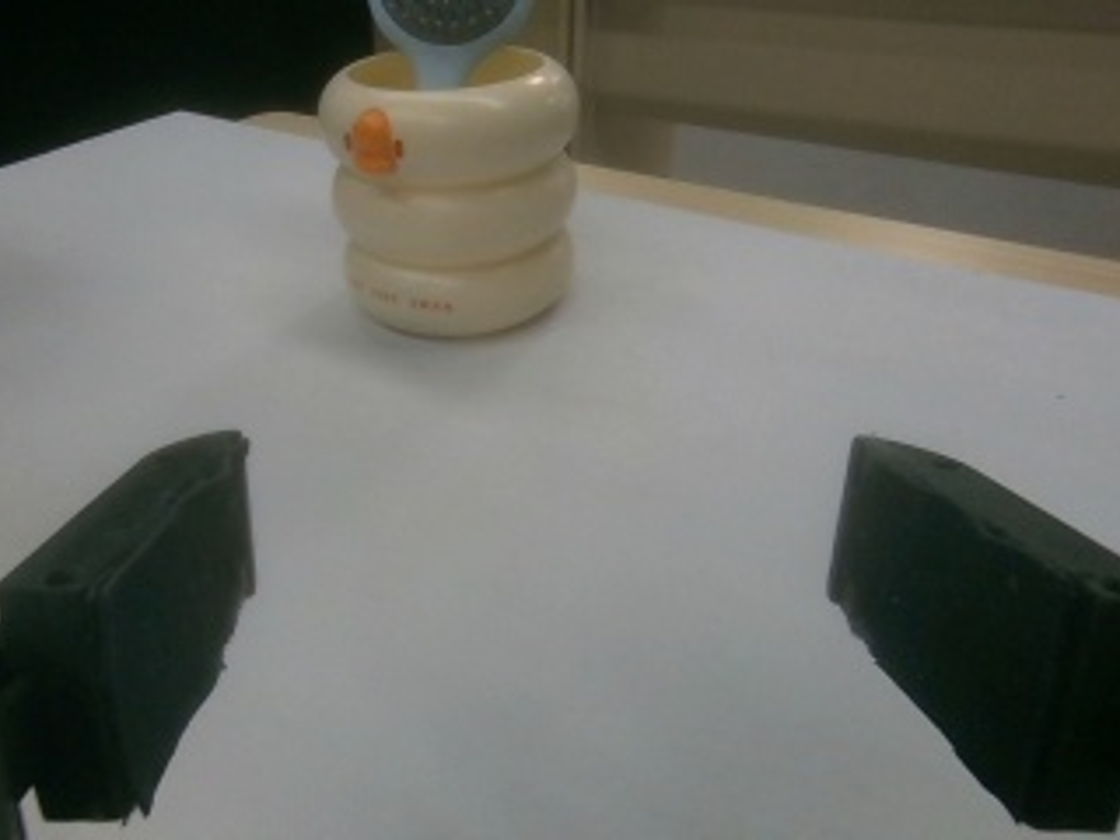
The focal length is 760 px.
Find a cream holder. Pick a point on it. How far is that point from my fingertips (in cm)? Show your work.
Where the fingertips would meet: pixel (531, 464), depth ~ 11.2 cm
Cream holder: pixel (453, 183), depth ~ 28.4 cm
Ahead = object depth - fingertip depth = 28.4 - 11.2 = 17.2 cm
Right of the fingertips ~ -1.5 cm
Down from the fingertips ~ -9.4 cm
Straight-line distance = sqrt(ahead**2 + right**2 + down**2) = sqrt(17.2**2 + (-1.5)**2 + (-9.4)**2) = 19.7 cm
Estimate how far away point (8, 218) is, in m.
0.451
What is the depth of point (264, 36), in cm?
99.2
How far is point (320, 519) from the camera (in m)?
0.243
